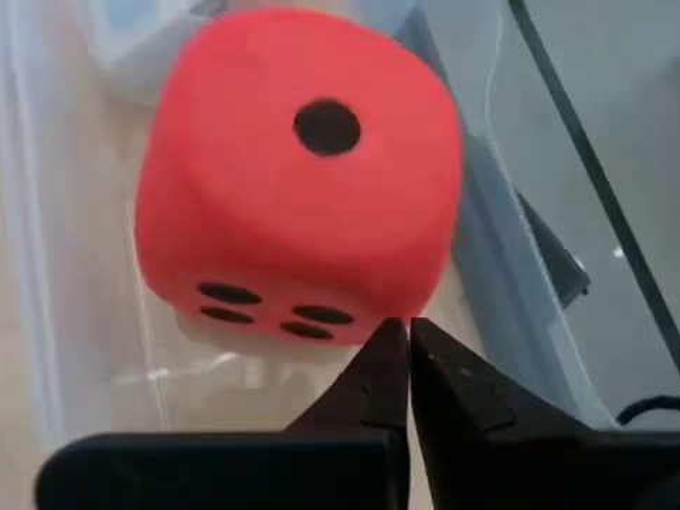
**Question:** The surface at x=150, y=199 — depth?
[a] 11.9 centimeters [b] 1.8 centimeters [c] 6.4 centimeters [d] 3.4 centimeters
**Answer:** a

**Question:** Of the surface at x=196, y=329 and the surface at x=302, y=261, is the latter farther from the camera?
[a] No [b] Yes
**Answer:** a

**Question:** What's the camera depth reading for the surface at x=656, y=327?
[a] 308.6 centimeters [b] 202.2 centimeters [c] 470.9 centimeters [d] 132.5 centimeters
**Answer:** d

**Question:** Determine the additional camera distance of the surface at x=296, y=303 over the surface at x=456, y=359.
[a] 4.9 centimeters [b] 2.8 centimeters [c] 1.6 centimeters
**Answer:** a

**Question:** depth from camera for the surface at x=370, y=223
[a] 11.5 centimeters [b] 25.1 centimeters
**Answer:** a

